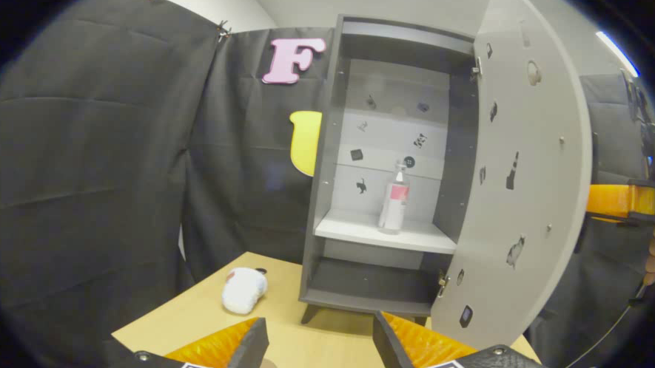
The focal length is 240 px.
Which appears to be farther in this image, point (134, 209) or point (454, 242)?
point (134, 209)

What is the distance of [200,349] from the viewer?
0.079 metres

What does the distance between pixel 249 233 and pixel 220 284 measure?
0.350 m

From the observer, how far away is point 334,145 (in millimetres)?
658

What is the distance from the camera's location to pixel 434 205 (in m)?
0.766

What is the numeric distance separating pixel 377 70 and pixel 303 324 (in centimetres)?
100.7

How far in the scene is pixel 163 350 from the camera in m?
0.325

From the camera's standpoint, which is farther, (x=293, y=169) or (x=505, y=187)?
(x=293, y=169)

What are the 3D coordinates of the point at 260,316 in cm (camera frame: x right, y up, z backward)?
(-20.4, -46.1, -59.9)

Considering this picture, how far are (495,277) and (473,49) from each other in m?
0.618

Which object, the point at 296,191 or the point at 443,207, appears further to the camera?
the point at 296,191

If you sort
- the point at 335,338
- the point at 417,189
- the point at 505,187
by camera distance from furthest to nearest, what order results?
1. the point at 417,189
2. the point at 335,338
3. the point at 505,187

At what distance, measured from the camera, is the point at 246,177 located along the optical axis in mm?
1030

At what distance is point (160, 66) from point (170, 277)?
1.168 m

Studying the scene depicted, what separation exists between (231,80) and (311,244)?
3.375 ft

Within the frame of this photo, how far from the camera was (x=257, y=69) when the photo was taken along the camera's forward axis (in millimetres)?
1040

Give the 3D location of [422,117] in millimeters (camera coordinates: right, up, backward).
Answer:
(333, 269, -759)

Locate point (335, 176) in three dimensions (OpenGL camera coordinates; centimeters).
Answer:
(2.8, 3.1, -81.0)

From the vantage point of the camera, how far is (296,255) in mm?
1038

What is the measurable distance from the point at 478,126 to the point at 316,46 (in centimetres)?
93.8

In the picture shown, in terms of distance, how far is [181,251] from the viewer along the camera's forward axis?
1027mm

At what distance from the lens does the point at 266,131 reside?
1024 mm

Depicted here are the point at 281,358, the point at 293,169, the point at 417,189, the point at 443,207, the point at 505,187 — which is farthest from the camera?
the point at 293,169
